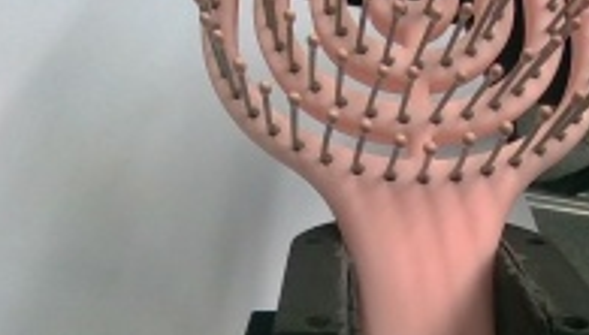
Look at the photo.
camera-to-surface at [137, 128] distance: 349 mm.
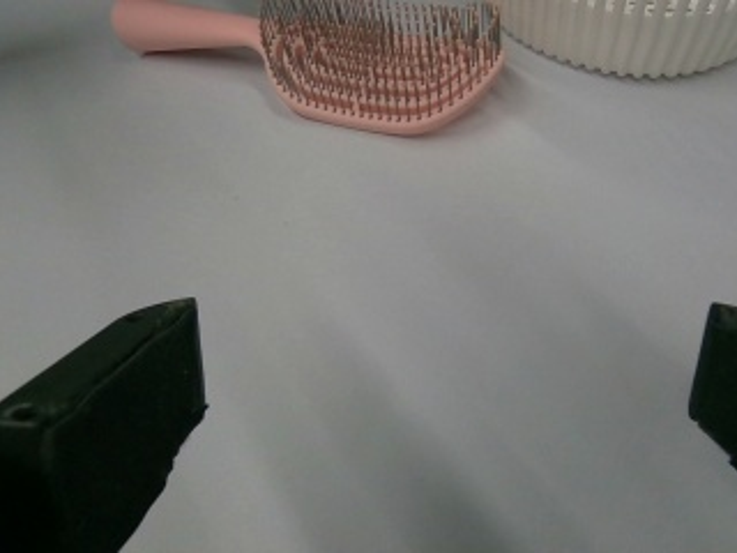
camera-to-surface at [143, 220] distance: 223 mm.
